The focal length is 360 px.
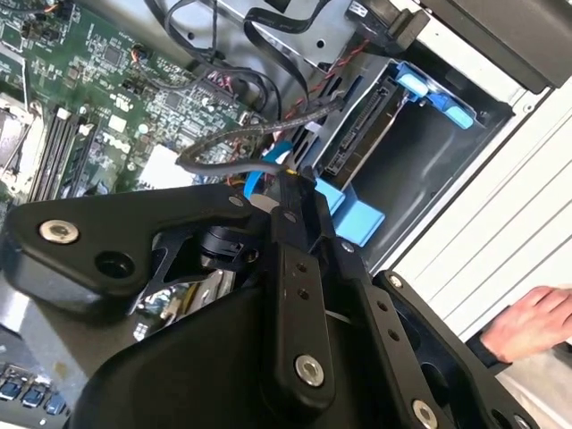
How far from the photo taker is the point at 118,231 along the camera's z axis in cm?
7.6

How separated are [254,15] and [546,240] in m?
0.410

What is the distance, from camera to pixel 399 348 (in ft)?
0.267

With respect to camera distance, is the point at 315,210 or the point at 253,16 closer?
the point at 315,210

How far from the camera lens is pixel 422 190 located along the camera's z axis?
223 millimetres

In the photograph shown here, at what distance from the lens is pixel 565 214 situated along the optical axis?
38.5 centimetres

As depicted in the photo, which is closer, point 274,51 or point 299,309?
point 299,309

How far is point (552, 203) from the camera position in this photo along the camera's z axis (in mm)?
378

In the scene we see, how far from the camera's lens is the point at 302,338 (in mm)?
72

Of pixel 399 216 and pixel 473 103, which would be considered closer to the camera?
pixel 473 103

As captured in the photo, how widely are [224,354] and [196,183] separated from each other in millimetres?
291

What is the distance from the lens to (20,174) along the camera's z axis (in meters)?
0.344

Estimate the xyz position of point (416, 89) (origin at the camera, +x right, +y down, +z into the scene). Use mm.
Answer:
(66, -62, 178)

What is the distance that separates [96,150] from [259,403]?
336 mm

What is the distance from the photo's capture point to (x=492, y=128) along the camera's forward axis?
0.186 meters

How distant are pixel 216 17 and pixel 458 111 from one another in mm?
213

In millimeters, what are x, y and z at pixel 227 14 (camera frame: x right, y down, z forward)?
(-47, -164, 290)

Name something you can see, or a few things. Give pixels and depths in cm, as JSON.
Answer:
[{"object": "disk", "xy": [361, 144], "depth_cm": 20.0}]
